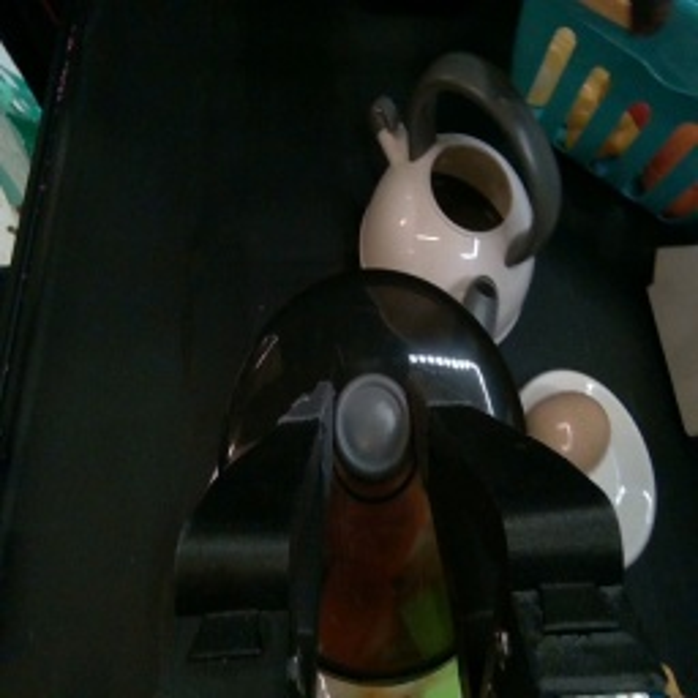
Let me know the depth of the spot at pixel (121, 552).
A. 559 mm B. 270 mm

B

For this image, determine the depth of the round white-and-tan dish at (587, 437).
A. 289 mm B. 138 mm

A

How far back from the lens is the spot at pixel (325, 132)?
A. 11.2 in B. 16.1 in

B

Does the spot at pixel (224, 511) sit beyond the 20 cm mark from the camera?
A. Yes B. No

B

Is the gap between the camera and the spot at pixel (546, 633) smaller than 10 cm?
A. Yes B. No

A

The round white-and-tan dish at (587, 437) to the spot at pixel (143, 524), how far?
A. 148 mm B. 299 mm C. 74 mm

B

